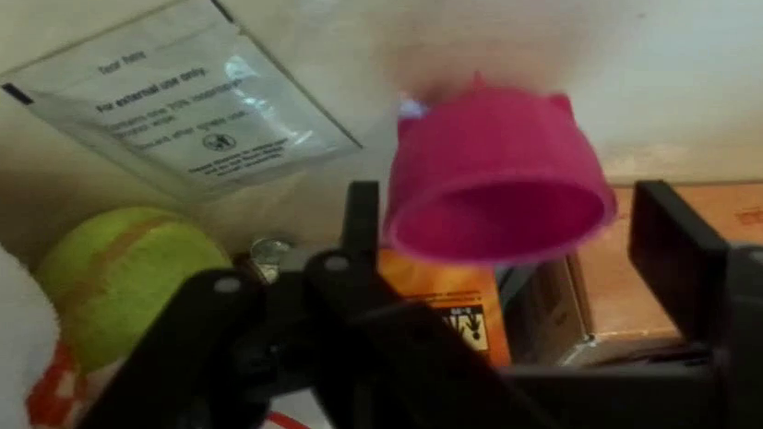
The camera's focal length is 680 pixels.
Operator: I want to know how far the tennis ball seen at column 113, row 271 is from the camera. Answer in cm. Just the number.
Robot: 19.8
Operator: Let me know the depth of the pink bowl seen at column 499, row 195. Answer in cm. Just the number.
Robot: 20.2
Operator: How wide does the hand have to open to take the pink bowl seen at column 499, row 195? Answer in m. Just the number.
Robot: 0.052
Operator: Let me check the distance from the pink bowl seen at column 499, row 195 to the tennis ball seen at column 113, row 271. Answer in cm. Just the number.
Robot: 11.6
